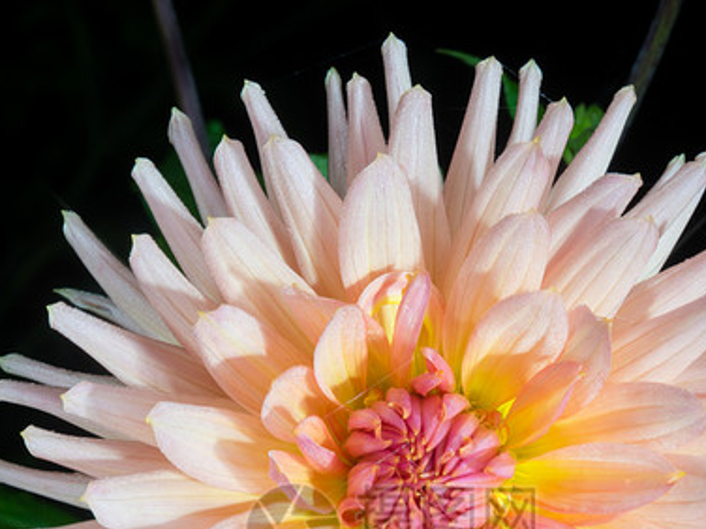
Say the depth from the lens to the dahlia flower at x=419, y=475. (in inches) about 11.1 inches
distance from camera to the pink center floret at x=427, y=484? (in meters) about 0.282 meters
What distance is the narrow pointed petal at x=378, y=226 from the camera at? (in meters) about 0.271 meters
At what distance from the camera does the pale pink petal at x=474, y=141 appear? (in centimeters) about 28.9 centimeters
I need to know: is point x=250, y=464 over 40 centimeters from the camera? no
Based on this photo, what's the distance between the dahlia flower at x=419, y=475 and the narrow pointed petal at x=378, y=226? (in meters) about 0.038 meters
